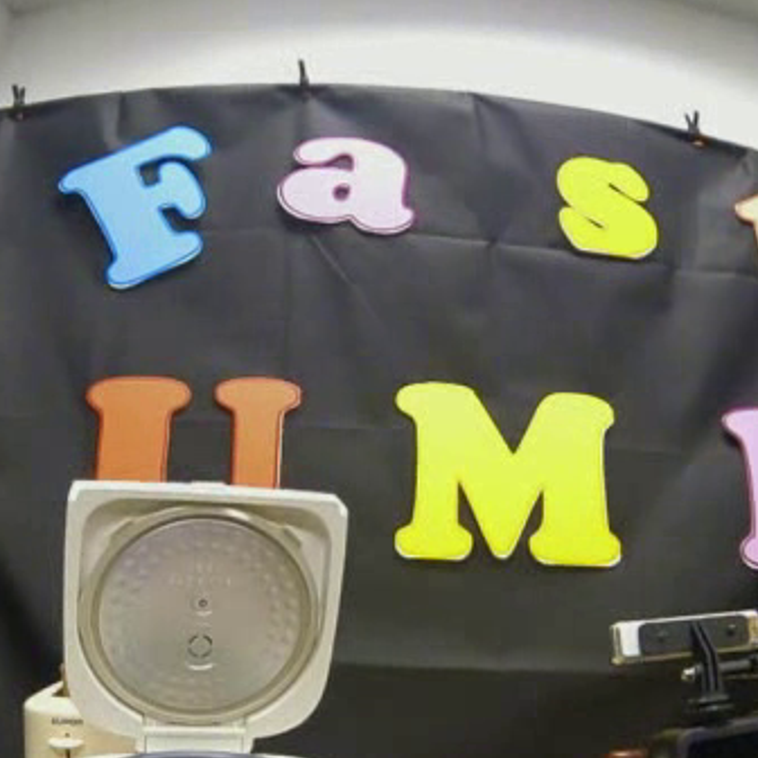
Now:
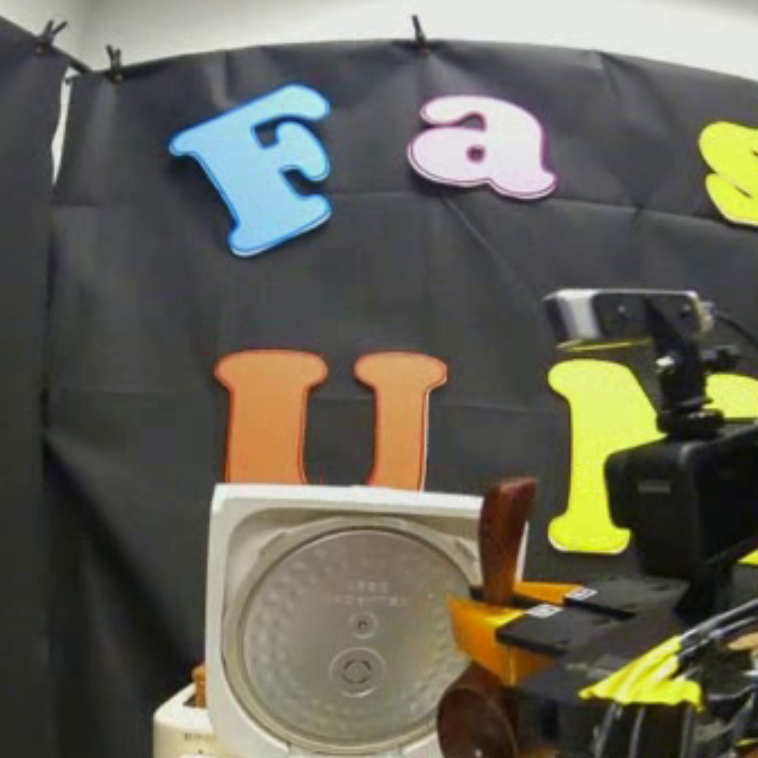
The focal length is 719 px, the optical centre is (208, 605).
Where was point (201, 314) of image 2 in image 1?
[76, 343]
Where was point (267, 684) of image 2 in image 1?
[120, 658]
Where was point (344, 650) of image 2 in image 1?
[187, 627]
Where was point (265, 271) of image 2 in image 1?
[137, 303]
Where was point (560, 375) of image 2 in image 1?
[408, 396]
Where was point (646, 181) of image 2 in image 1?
[501, 216]
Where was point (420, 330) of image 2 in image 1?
[278, 357]
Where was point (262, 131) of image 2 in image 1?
[146, 171]
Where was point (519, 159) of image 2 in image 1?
[382, 196]
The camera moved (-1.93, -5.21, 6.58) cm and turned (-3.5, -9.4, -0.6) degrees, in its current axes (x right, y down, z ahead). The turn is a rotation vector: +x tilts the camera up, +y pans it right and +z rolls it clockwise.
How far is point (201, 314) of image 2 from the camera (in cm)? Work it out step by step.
Same point in image 1: (76, 343)
Lens distortion: too large to triangulate
Estimated depth ≈ 93.6 cm
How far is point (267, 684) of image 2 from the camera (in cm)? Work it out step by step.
Same point in image 1: (120, 658)
Lens distortion: too large to triangulate
Estimated depth ≈ 51.6 cm
